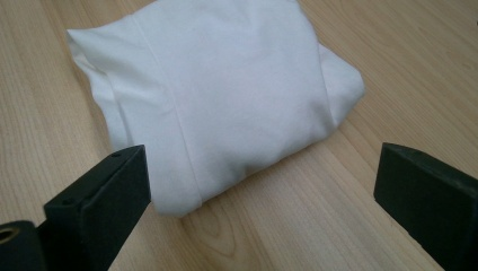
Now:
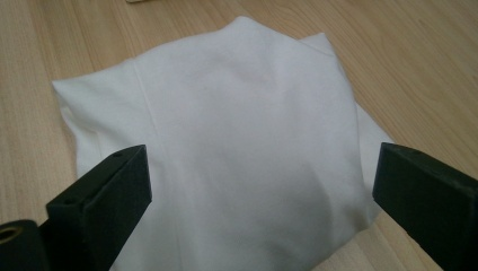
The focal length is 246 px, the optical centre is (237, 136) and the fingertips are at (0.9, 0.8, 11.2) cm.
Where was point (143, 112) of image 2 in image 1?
[145, 50]
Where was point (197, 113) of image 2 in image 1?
[189, 47]
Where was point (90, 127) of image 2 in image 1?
[101, 66]
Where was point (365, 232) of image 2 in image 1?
[332, 138]
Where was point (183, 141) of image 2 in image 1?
[179, 68]
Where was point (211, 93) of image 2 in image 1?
[199, 32]
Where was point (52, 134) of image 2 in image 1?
[67, 81]
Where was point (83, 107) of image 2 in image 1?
[96, 48]
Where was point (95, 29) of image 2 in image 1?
[92, 1]
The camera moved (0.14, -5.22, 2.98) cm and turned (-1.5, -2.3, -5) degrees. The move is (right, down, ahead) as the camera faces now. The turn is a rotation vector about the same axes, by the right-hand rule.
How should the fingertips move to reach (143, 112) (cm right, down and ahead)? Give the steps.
Same point in image 1: (145, 50)
Lens distortion: small
With the camera's turn undone = (145, 50) rotated by (1.5, 2.3, 5) degrees = (163, 37)
Parallax in y = 37 - 112 = -75 px
Pixels from centre = 37 - 136 = -99 px
Depth = (focal length × move down - pixels from centre × move ahead) / parallax = (246 × (-5.22) - (-99) × 2.98) / (-75) = (-1284.12 - (-295.02)) / (-75) = -989.1 / (-75) = 13.2 cm
Right of the camera = (x - centre x) × depth / focal length = (143 - 237) × 13.2 / 246 = -5.0 cm
Down from the camera = (y - centre y) × depth / focal length = (112 - 136) × 13.2 / 246 = -1.3 cm
From the fingertips = (right, down, depth) - fingertips = (-5.0, -1.3, 13.2) - (0.9, 0.8, 11.2) = (-5.9, -2.1, 2.0) cm
Between the fingers? no
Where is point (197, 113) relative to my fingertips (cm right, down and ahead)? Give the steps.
Same point in image 1: (189, 47)
Lens distortion: small
With the camera's turn undone = (189, 47) rotated by (1.5, 2.3, 5) degrees = (207, 37)
Parallax in y = 37 - 113 = -76 px
Pixels from centre = 37 - 136 = -99 px
Depth = (focal length × move down - pixels from centre × move ahead) / parallax = (246 × (-5.22) - (-99) × 2.98) / (-76) = (-1284.12 - (-295.02)) / (-76) = -989.1 / (-76) = 13.0 cm
Right of the camera = (x - centre x) × depth / focal length = (197 - 237) × 13.0 / 246 = -2.1 cm
Down from the camera = (y - centre y) × depth / focal length = (113 - 136) × 13.0 / 246 = -1.2 cm
From the fingertips = (right, down, depth) - fingertips = (-2.1, -1.2, 13.0) - (0.9, 0.8, 11.2) = (-3.0, -2.0, 1.8) cm
Between the fingers? no
